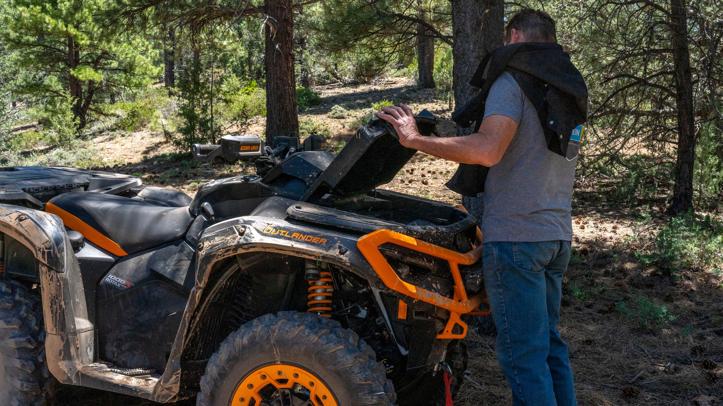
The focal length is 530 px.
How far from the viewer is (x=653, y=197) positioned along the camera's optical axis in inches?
332

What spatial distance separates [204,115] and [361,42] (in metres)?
5.05

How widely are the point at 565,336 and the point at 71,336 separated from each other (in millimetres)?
3661

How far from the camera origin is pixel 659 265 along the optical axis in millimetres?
5719

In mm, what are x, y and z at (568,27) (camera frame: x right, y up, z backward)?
(3121, 2646, -8023)

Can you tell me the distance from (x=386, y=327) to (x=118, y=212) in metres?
1.64

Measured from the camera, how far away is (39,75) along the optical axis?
1877cm

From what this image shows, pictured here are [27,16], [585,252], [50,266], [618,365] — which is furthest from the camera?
[27,16]

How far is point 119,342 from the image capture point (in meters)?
2.86

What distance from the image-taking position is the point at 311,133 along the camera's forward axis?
1370cm

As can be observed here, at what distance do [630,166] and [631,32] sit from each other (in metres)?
2.13

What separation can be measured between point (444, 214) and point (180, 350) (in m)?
1.58

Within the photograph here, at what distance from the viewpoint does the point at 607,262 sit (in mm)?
5953

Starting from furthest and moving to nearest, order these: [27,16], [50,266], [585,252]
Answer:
[27,16], [585,252], [50,266]

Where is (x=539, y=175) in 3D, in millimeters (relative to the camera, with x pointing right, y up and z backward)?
(804, 126, -2414)

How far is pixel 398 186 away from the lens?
8.99 metres

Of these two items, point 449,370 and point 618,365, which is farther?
point 618,365

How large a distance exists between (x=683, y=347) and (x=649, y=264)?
1.78 m

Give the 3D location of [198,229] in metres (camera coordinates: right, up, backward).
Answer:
(-0.88, -0.14, -2.88)

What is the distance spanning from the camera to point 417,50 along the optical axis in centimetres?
1002

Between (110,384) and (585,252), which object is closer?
(110,384)

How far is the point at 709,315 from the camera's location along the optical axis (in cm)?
471

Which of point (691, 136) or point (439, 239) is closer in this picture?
point (439, 239)
